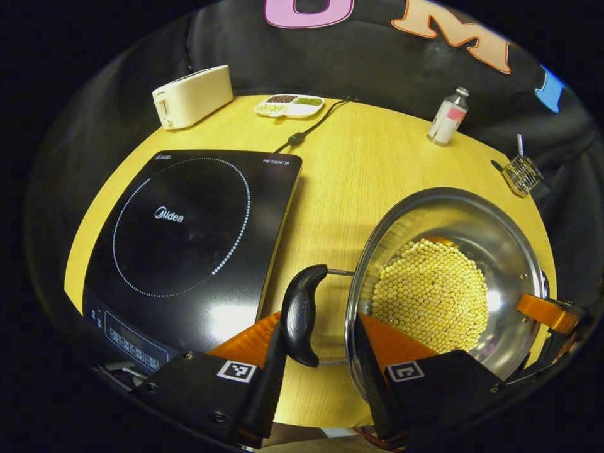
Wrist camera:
Operator: Does point (469,172) or point (304,194) sit farther from the camera? Answer in a sentence.
Robot: Point (469,172) is further away.
Operator: Give me the depth of point (255,285). [cm] Tell me briefly.
Robot: About 15.1cm.
Operator: distance camera point (413,188)
[cm] Answer in a sentence.
Robot: The depth is 27.1cm.
